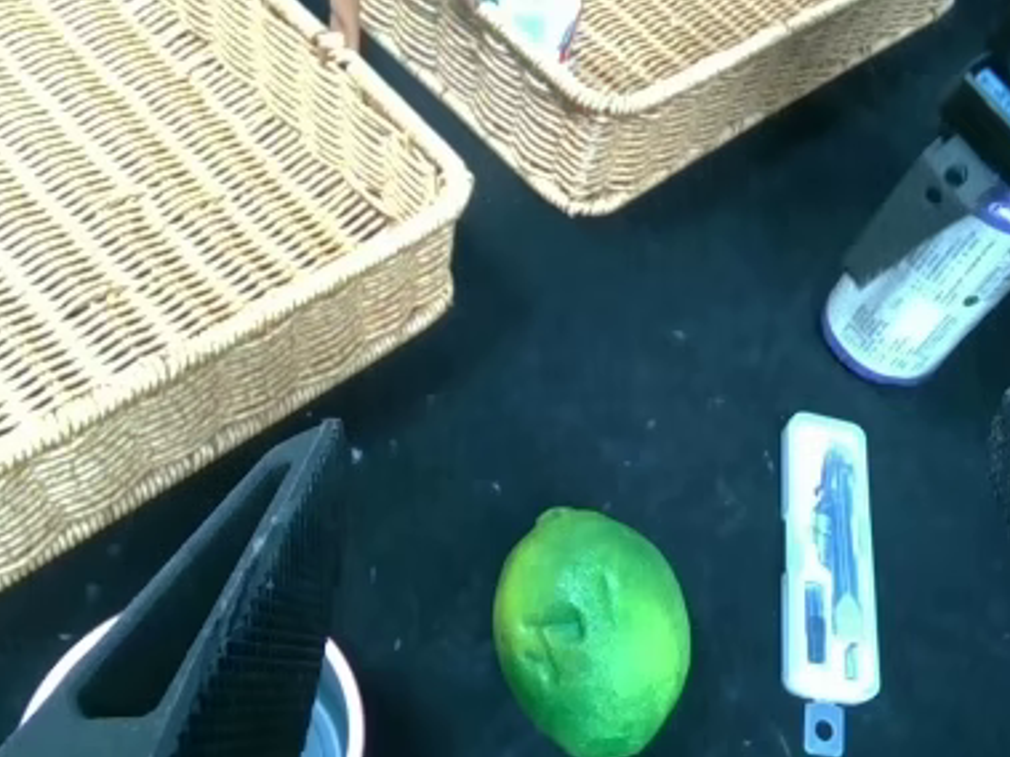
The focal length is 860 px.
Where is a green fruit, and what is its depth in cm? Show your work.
Pixel: (592, 617)
Opposite edges: (506, 562), (674, 702)
Apparent span = sqrt((674 - 506)^2 + (702 - 562)^2) = 219 px
Actual span: about 7.0 cm
Depth = focal length * actual span / apparent span = 860 * 7.0 / 219 = 27.5 cm
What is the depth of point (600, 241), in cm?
42.5
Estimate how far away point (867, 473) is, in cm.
39.5
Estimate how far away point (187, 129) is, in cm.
39.0
